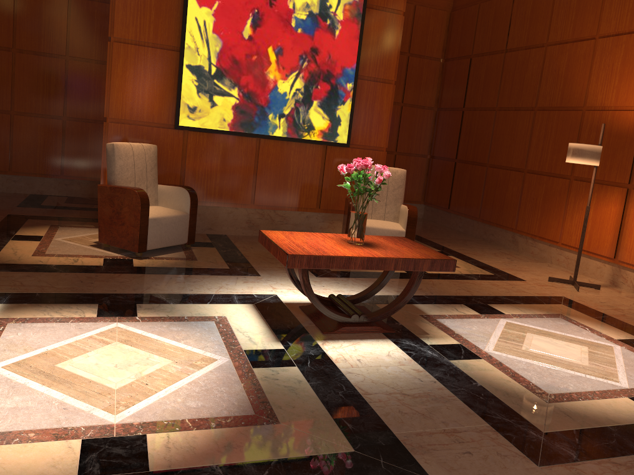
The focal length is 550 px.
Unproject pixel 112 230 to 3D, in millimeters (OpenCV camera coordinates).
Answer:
(-1838, -60, 4972)

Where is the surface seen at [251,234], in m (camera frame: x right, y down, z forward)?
(-0.76, -0.03, 6.38)

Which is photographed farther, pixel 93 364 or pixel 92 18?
pixel 92 18

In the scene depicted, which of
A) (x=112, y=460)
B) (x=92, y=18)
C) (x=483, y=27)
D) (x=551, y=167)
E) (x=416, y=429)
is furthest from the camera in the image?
(x=483, y=27)

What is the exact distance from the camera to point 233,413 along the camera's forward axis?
2460 mm

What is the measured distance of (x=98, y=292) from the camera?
3.85 metres

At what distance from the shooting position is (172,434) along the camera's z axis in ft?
7.37

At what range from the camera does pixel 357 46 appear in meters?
6.22

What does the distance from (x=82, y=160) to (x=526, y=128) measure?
19.7 feet

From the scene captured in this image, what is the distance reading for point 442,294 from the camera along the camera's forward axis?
4.80 meters

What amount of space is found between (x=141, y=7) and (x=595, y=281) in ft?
18.3

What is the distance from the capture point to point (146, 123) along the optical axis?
5735mm

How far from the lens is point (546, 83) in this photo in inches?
270

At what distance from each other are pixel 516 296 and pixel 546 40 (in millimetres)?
3723

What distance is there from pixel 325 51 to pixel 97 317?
4.01 metres

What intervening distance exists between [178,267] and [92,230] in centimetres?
159

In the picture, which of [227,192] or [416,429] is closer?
[416,429]

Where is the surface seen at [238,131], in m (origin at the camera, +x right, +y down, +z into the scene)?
(-0.86, -1.15, 5.98)

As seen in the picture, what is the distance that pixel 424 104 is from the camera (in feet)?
29.9

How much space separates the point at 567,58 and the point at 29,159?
7.00 meters

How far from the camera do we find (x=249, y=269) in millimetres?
4897

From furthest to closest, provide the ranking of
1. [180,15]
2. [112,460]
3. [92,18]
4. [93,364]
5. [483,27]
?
[483,27]
[92,18]
[180,15]
[93,364]
[112,460]
